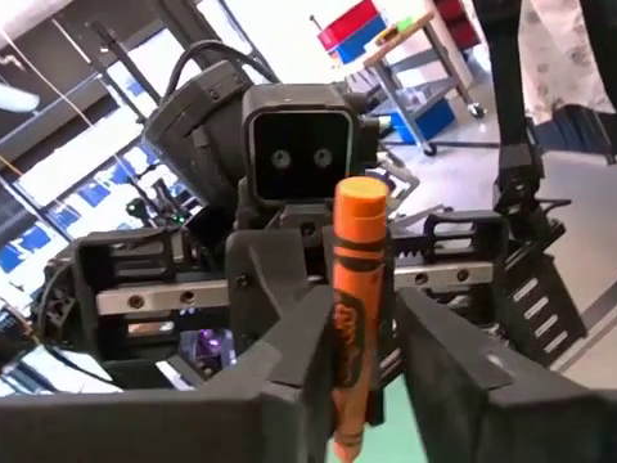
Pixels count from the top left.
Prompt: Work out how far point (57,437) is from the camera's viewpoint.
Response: 0.04 m.

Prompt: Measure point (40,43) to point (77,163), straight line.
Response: 1.07 m.

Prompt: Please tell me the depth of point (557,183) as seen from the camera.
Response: 2.37 m.

